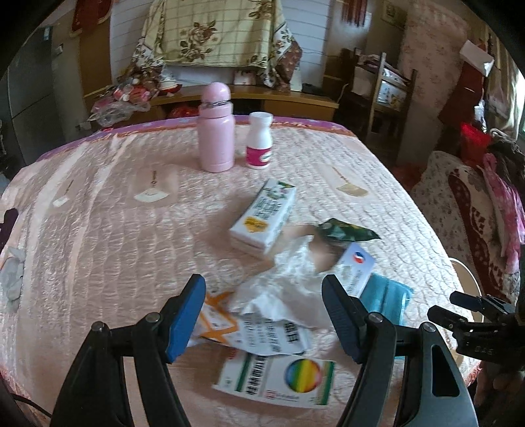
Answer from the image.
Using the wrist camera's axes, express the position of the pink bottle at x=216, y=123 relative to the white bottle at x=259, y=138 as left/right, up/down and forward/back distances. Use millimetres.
Left by 72mm, then up by 11mm, then back by 46mm.
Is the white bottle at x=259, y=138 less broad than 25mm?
No.
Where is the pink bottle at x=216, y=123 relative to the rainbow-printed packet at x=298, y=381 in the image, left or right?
Left.
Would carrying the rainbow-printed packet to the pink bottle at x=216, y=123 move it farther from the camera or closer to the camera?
Farther.
